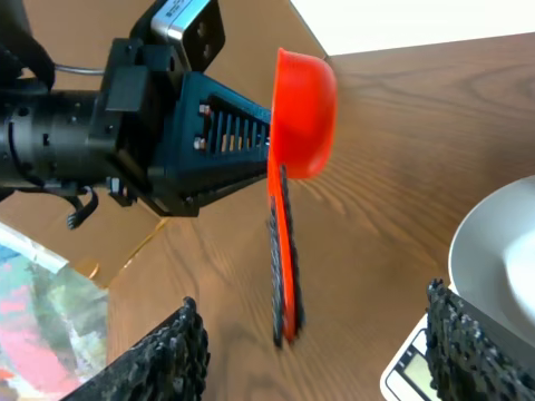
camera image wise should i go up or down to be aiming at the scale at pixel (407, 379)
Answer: As shown by the wrist cam, the gripper reaches the scale at pixel (407, 379) in aim by moving down.
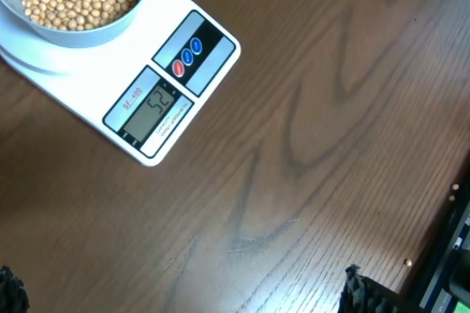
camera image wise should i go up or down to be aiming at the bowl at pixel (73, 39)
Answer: As shown by the wrist cam, the gripper reaches the bowl in aim by moving up.
